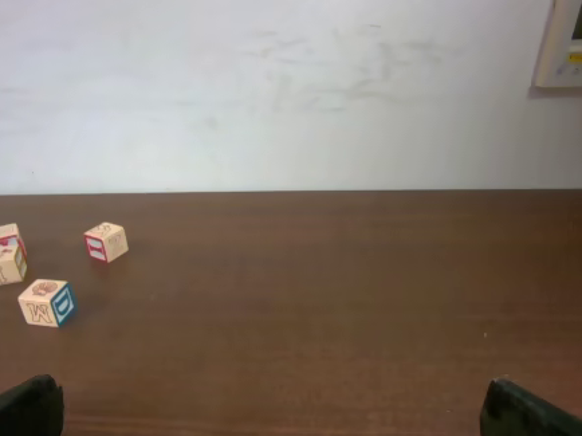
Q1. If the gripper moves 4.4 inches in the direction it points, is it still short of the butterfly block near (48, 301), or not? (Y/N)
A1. Y

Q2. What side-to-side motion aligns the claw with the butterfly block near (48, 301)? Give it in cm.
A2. 19 to the left

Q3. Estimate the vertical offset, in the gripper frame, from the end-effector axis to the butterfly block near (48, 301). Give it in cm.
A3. 13 down

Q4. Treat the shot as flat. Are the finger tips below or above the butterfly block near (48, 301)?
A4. below

